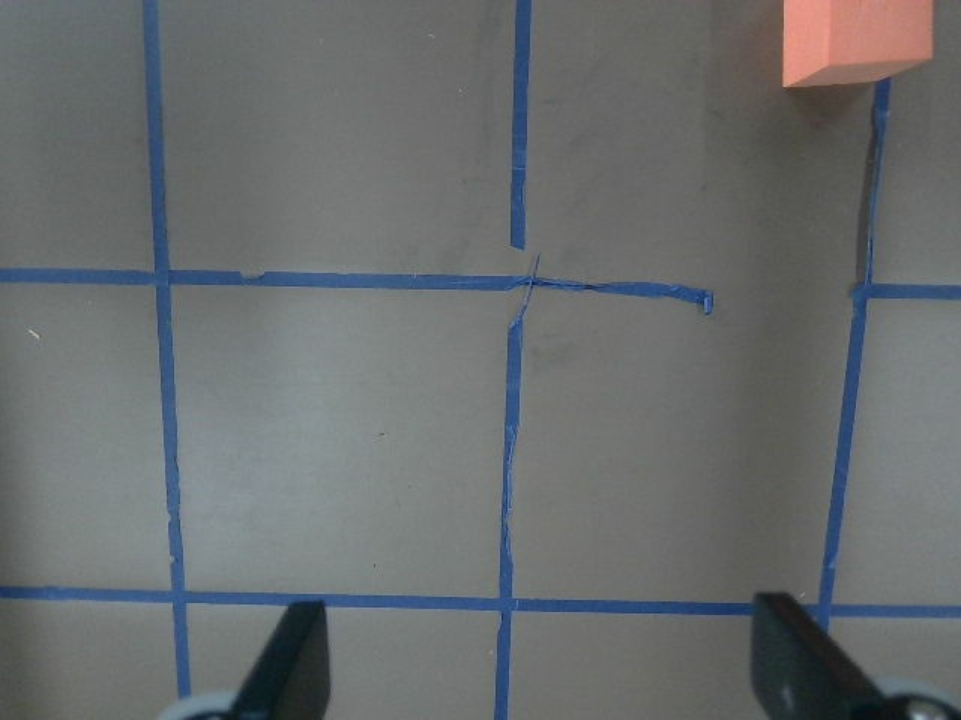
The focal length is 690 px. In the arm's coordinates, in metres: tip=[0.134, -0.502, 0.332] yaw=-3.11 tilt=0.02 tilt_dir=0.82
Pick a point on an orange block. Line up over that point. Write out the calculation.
Orange block: at (838, 41)
Going straight down, the gripper lands at: (510, 389)
Error right in the image ≈ 0.189 m
Error up in the image ≈ 0.212 m
Image right, in the arm's axes = (cos(yaw), sin(yaw)) = (cos(-3.11), sin(-3.11)) = (-1.000, -0.032)
Image up, in the arm's axes = (-sin(yaw), cos(yaw)) = (0.032, -1.000)
Move = error right × image right + error up × image up = 0.189 × (-1.000, -0.032) + 0.212 × (0.032, -1.000) = (-0.182, -0.218) m
Goal = tip + move = (0.134, -0.502) + (-0.182, -0.218) = (-0.048, -0.720) m
Length of the move = √((-0.182)² + (-0.218)²) = 0.284 m
Lined up before moving (within 0.02 m)? 0.284 ≥ 0.02, so no
